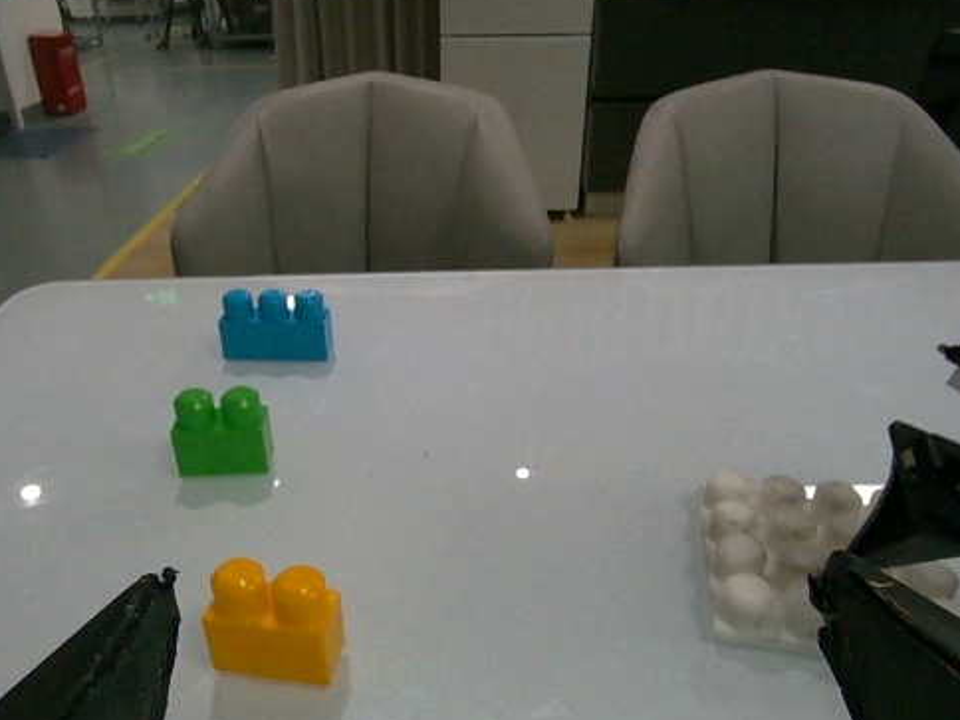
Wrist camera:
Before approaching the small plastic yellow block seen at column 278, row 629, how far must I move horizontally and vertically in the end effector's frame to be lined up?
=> Left by 7.0 centimeters / down by 22.1 centimeters
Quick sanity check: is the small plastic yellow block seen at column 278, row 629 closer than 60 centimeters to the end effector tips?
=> Yes
